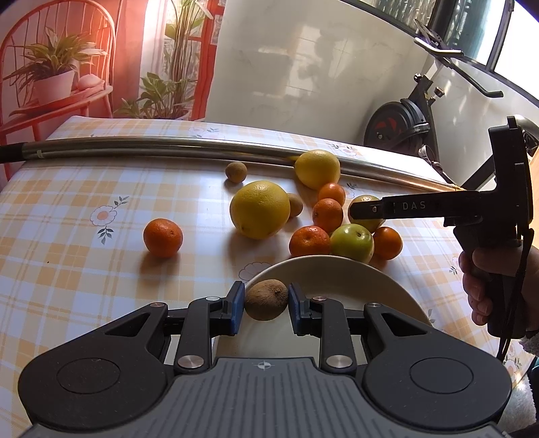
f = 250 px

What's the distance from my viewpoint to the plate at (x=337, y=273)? 0.222 metres.
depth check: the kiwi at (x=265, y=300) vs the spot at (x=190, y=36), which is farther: The spot at (x=190, y=36).
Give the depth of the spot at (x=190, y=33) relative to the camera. 0.743 metres.
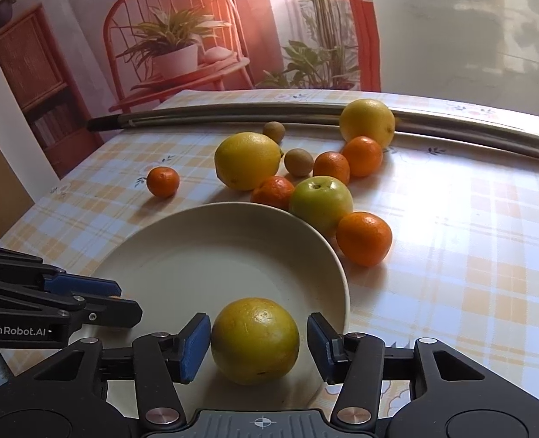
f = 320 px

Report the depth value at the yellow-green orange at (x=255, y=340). 0.124 metres.
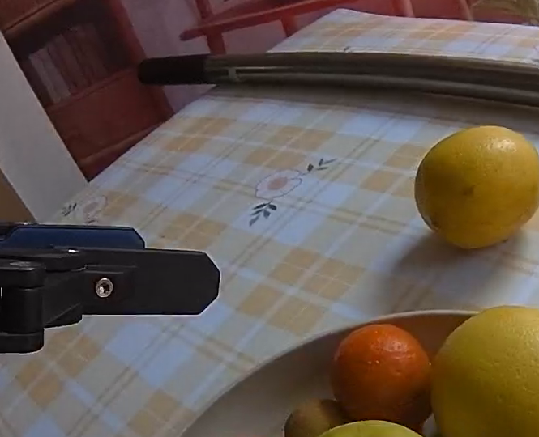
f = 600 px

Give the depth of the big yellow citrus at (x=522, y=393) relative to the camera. 0.151 metres.
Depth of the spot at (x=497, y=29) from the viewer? 0.487 metres.
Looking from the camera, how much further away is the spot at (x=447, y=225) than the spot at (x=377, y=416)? 0.072 metres.
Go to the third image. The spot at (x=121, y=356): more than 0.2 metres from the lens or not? Yep.
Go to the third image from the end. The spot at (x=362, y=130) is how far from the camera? 1.512 metres.
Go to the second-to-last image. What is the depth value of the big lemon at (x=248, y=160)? 0.286 metres.
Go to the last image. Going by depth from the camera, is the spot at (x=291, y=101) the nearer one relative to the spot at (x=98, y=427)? Nope.
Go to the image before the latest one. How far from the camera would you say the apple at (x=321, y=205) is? 0.225 metres.
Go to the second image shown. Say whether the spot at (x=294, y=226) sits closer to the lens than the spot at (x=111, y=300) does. Nope.
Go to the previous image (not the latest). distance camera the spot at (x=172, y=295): 0.231 metres.
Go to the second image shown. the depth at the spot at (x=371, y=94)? 0.459 metres.
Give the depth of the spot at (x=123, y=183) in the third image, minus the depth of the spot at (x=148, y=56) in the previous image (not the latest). -0.372 metres.
